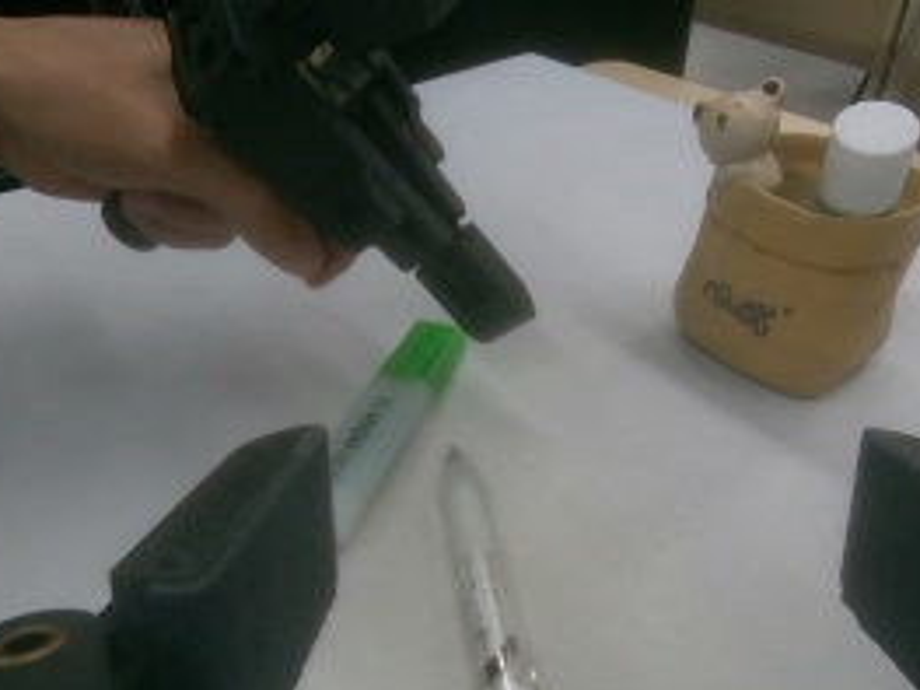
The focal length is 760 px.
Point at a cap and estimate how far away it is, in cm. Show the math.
Pixel: (425, 355)
Edge pixels: (401, 343), (451, 368)
Span in the image = sqrt((451 - 401)**2 + (368 - 343)**2) = 56 px
Actual span ~ 2.3 cm
Distance = focal length * actual span / span in the image = 760 * 2.3 / 56 = 31.2 cm
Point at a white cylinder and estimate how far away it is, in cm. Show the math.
Pixel: (869, 155)
Edge pixels: (826, 146), (907, 170)
Span in the image = sqrt((907 - 826)**2 + (170 - 146)**2) = 84 px
Actual span ~ 2.5 cm
Distance = focal length * actual span / span in the image = 760 * 2.5 / 84 = 22.6 cm
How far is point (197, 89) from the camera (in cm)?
20.6
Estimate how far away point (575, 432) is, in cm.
28.4
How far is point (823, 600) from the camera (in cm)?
22.7
